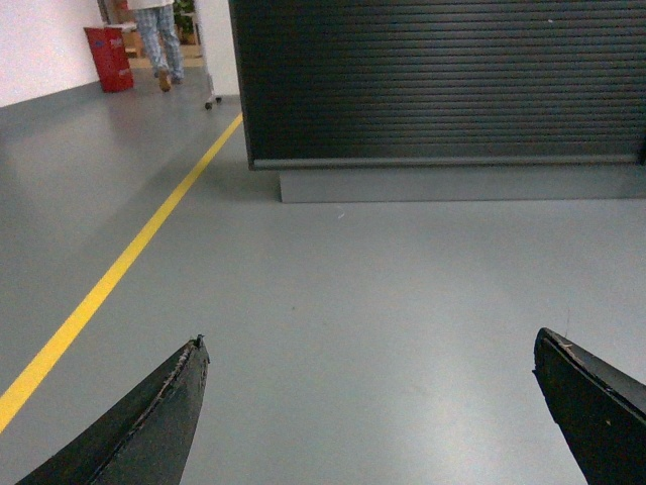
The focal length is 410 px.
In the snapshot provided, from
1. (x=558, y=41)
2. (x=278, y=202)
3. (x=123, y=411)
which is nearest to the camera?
(x=123, y=411)

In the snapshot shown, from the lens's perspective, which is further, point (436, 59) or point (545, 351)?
point (436, 59)

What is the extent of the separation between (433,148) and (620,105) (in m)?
0.58

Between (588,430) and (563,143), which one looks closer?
(588,430)

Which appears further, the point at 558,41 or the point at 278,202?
the point at 278,202

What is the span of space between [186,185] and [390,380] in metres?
1.31

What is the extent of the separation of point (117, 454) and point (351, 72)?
130.0 centimetres

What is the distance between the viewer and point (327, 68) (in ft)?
4.01

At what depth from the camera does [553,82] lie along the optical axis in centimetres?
122.7

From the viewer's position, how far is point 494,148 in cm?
133.2

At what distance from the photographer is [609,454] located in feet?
0.25

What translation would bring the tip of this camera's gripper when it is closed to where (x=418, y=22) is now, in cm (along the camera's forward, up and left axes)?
(105.2, 67.7, -23.7)

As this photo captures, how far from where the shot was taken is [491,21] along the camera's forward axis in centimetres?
114.6

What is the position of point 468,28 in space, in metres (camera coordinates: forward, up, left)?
(1.158, 0.640, -0.392)

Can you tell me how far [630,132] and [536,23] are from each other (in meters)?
0.49

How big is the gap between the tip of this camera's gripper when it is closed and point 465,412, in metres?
0.73

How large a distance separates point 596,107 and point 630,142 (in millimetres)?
181

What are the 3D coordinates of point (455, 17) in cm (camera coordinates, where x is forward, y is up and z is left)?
(114.2, 66.4, -35.0)

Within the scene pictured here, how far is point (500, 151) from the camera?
4.389ft

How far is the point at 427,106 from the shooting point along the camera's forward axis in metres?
1.27

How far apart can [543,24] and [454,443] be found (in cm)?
114.8

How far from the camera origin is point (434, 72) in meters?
1.22

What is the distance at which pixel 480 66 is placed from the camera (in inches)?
47.60

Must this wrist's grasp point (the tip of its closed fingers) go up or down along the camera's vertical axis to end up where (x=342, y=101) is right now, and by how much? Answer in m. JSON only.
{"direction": "up", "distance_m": 0.493}

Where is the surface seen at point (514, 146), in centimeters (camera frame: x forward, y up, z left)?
(132.6, 34.5, -59.8)

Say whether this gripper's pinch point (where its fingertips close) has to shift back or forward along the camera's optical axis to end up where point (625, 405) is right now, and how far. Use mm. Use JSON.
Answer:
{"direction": "back", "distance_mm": 29}

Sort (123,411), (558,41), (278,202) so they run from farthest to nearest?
(278,202) → (558,41) → (123,411)
